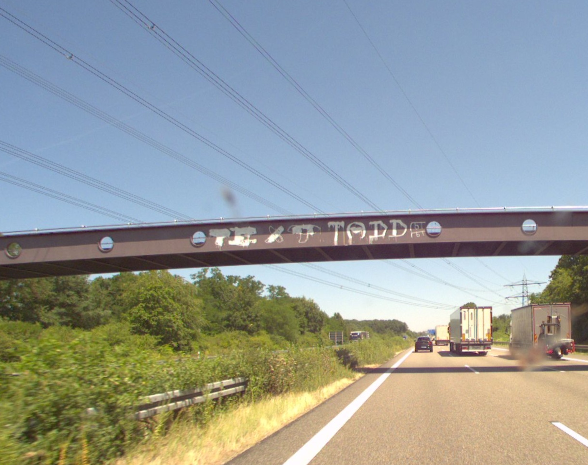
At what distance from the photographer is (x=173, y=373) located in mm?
8336

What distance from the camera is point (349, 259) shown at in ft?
75.8

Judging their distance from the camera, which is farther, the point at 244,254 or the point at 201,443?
the point at 244,254

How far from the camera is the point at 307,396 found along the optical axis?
1099 cm

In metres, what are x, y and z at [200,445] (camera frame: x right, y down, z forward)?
(-1.26, 2.85, 6.47)

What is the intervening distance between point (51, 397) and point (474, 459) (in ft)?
15.9

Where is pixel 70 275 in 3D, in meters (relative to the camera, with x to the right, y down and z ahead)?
(-10.63, 2.40, 26.86)

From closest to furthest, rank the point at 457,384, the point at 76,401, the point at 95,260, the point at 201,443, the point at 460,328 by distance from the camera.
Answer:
1. the point at 76,401
2. the point at 201,443
3. the point at 457,384
4. the point at 95,260
5. the point at 460,328

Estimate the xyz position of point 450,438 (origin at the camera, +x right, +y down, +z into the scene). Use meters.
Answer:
(2.26, 2.96, 6.20)

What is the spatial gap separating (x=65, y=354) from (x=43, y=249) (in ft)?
61.0

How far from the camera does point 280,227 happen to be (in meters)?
20.9

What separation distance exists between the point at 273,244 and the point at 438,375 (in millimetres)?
8810

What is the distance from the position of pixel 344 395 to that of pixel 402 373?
329 inches

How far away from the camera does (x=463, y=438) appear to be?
6243 millimetres

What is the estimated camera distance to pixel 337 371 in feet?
58.2

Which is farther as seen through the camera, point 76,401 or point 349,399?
point 349,399

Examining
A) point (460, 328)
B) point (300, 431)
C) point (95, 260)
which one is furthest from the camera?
point (460, 328)

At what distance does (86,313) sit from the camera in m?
62.7

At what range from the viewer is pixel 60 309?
61874 mm

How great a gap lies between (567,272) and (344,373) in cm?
5033

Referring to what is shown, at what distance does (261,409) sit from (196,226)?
46.2 feet

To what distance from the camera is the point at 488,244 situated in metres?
19.1

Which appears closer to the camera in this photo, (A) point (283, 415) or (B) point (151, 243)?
(A) point (283, 415)
